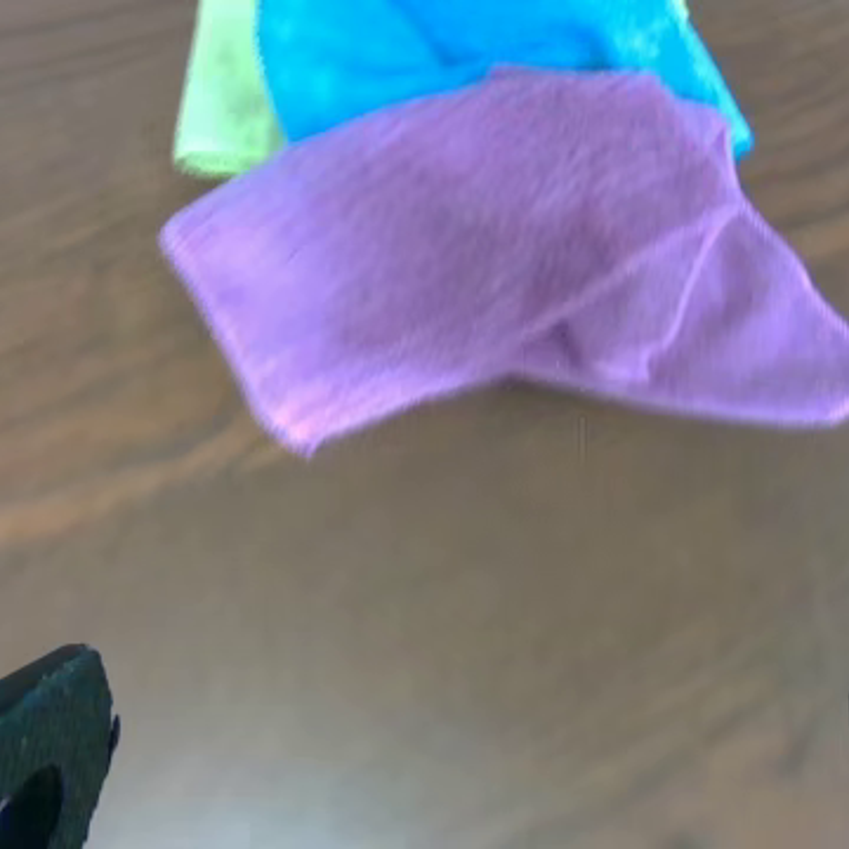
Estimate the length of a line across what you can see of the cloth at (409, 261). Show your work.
Real span ≈ 24.5 cm
Edges: (179, 273), (782, 242)
Span in the image = √((782 − 179)² + (273 − 242)²) = 604 px
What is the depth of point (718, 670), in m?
0.286
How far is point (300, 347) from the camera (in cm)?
27.8
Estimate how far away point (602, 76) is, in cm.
26.4
